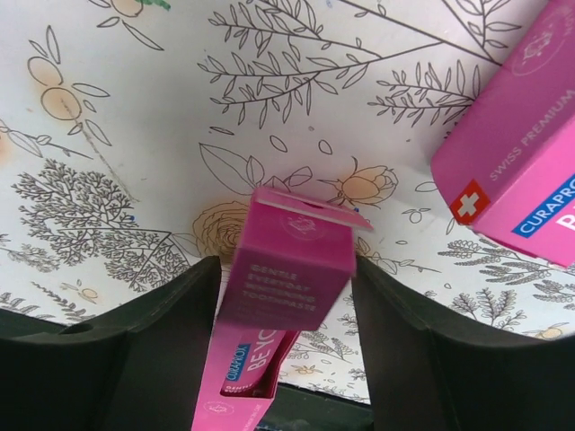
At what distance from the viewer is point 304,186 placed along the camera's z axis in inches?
5.01

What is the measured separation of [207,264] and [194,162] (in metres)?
0.037

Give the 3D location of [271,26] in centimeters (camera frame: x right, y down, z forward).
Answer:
(-0.4, -5.2, 9.5)

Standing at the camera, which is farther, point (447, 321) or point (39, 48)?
point (39, 48)

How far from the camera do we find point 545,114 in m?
0.076

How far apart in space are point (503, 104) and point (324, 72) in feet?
0.157

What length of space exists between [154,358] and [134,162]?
2.95 inches

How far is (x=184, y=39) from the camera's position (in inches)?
3.86

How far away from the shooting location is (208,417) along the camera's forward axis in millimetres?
180

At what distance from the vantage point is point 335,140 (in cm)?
11.5

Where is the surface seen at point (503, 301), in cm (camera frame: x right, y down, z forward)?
(9.9, 3.8, 16.1)

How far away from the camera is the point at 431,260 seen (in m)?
0.147

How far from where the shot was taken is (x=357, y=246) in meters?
0.144

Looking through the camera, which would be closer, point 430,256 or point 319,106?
point 319,106

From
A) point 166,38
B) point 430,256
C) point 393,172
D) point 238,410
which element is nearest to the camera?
point 166,38

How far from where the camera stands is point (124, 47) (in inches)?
3.95

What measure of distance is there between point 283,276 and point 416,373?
0.159 feet

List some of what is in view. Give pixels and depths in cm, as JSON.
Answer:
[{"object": "pink toothpaste carton", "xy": [287, 270], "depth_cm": 10.9}]
